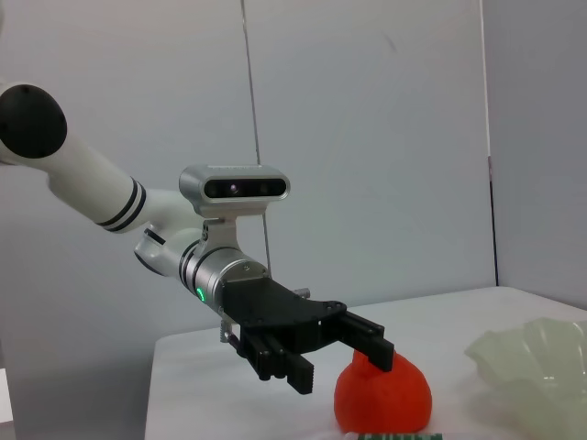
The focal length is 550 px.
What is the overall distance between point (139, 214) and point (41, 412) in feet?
1.501

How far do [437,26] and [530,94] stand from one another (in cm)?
19.1

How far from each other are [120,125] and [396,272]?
0.506m

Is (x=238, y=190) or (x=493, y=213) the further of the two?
(x=493, y=213)

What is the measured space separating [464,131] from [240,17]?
415 millimetres

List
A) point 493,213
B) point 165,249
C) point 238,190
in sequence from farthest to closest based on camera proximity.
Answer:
point 493,213 → point 165,249 → point 238,190

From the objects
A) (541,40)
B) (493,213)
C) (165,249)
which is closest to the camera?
(165,249)

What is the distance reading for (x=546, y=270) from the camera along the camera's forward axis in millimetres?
874

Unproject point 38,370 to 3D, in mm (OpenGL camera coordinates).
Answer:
(-386, -222, -831)

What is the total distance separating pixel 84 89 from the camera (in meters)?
0.807

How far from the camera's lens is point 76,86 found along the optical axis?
80.4cm

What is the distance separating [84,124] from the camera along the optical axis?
2.666 ft

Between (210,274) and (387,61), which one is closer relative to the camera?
(210,274)

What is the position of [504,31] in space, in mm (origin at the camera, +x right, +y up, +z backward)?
(325, 301, -890)

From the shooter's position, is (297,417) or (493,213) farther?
(493,213)

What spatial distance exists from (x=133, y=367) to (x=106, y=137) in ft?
1.151

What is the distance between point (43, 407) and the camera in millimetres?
839

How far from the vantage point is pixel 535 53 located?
32.64 inches

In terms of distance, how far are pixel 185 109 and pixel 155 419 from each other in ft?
1.517

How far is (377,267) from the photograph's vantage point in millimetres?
946

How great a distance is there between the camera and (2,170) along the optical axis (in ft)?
2.580

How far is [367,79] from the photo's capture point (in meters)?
0.902

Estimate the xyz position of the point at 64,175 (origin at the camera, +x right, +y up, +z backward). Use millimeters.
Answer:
(-215, 42, -512)
